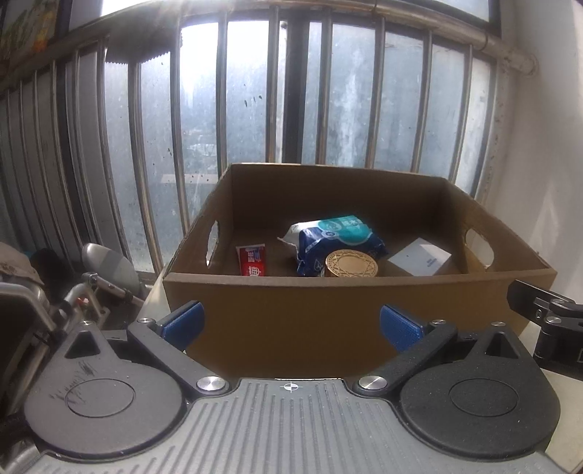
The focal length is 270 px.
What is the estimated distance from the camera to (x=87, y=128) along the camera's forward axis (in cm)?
59.6

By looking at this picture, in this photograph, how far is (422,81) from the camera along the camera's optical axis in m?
0.547

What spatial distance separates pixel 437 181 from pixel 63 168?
1.071m

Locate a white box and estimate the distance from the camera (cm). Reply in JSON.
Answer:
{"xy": [418, 257], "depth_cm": 35.9}

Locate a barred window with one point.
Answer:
(254, 109)

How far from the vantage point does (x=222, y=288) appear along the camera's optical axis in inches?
6.84

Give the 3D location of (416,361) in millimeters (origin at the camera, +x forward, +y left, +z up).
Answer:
(71, -38, -37)

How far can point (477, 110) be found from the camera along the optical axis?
2.028ft

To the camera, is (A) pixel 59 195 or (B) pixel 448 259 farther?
(A) pixel 59 195

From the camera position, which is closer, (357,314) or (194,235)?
(357,314)

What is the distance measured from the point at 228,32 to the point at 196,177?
398 mm

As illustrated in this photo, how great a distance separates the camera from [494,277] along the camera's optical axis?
187mm

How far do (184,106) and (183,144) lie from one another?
10.2cm

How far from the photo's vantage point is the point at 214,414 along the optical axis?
0.051 m

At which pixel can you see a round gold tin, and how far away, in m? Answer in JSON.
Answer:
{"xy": [351, 263], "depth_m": 0.291}

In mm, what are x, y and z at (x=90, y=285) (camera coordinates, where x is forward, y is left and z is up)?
(520, 482, -104)

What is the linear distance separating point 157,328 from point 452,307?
0.690 feet

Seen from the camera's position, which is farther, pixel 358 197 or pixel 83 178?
pixel 83 178

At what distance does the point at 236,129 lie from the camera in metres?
0.635

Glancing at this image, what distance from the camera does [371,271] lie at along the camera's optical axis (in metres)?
0.279
